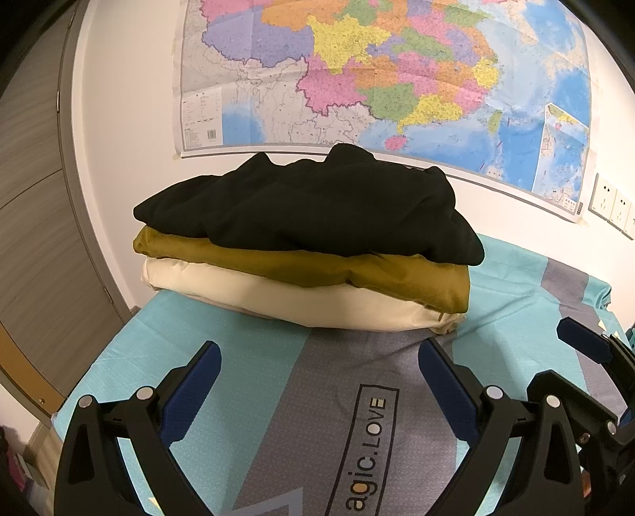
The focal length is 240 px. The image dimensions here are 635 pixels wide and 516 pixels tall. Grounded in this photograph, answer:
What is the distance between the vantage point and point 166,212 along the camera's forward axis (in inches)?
10.26

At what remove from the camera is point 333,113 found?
1.146ft

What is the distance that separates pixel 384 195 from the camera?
0.215 metres

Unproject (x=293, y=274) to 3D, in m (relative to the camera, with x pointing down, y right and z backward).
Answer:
(0.005, -0.022, -0.220)

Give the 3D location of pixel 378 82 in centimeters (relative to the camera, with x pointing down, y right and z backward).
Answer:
(-29.8, 9.6, -29.4)

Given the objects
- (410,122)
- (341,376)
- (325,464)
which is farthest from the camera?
(410,122)

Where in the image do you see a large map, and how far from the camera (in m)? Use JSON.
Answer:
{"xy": [377, 79], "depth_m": 0.292}

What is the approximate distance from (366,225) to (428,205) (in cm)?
6.8

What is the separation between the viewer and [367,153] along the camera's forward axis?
1.055 ft

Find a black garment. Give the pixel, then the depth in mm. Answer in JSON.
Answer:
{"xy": [313, 206], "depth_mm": 220}

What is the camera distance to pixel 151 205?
273mm

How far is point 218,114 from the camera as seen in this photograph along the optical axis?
39.9 cm

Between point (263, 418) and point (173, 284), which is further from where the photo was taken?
point (173, 284)

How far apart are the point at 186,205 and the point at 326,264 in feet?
0.617

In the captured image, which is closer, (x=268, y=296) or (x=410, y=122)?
(x=268, y=296)

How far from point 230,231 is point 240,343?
0.366 feet

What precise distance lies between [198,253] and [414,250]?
22.1cm

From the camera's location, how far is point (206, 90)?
36.9 centimetres

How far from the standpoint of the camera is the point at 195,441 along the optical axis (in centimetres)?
13.8
